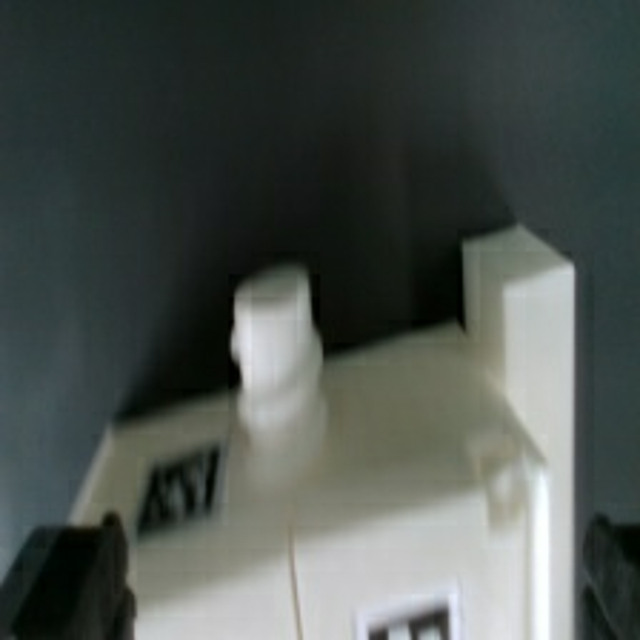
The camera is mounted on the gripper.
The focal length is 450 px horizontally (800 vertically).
Query: Find the distance between the surface at (312, 87) and the camera.
(A) 3.6 in
(B) 8.4 in
(C) 5.5 in
Result: C
Query: Find the distance between the surface at (204, 450) and the camera.
(A) 2.9 in
(B) 5.3 in
(C) 9.7 in
Result: B
Query: Find the distance between the surface at (598, 378) and the camera.
(A) 6.7 in
(B) 13.4 in
(C) 3.3 in
(D) 1.6 in
Result: A
Query: Find the distance between the surface at (18, 352) and the camera.
(A) 5.7 in
(B) 3.3 in
(C) 10.0 in
Result: A
Query: Find the distance between the surface at (578, 447) and the camera.
(A) 6.8 in
(B) 4.2 in
(C) 2.6 in
Result: A
Query: Find the distance between the surface at (67, 127) and the camera.
(A) 24.5 in
(B) 52.6 in
(C) 5.3 in
(D) 11.4 in
Result: C
